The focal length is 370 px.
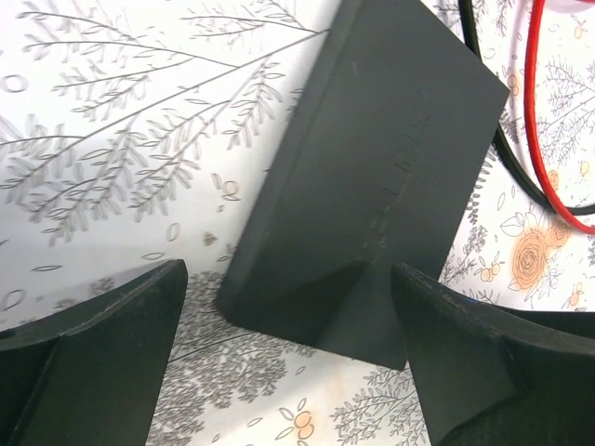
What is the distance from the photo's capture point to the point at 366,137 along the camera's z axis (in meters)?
0.155

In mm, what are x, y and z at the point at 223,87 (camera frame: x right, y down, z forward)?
(-28, -58, 151)

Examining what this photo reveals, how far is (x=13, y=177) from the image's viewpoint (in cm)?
12.4

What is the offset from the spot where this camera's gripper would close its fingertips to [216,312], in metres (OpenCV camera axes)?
(-0.032, 0.020, 0.012)

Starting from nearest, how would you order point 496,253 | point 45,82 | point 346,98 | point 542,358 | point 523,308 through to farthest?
point 542,358, point 45,82, point 346,98, point 496,253, point 523,308

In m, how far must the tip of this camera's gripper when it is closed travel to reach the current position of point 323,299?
0.022

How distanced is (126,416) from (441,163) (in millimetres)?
164

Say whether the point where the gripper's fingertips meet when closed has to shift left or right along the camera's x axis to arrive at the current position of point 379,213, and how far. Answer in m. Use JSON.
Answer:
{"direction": "right", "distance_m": 0.041}

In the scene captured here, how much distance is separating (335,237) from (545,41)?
21.3 cm

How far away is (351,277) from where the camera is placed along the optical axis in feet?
0.529

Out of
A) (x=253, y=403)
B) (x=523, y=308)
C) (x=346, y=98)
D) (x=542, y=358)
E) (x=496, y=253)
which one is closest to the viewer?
(x=542, y=358)

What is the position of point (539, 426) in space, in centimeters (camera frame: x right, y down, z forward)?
(4.4, 3.6, 6.4)

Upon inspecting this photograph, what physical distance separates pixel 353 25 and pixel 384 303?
0.121 meters

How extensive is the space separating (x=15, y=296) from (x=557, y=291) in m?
0.345

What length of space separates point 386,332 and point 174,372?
99 millimetres

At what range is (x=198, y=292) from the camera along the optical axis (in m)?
0.157

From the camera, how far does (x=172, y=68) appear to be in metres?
0.141

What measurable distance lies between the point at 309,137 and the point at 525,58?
16.9 cm

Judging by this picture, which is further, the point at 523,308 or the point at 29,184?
the point at 523,308

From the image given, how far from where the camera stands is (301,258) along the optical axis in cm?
14.9

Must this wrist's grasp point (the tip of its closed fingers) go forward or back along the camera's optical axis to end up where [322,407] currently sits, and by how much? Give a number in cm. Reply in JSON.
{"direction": "forward", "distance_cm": 4.6}

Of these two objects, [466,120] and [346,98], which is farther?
[466,120]

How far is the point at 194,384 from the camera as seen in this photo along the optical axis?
0.162m

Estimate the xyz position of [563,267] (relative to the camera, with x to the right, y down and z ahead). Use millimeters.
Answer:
(215, 32, 282)

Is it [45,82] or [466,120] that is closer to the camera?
[45,82]

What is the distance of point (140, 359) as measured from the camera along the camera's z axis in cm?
10.6

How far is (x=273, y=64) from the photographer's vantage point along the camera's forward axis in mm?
159
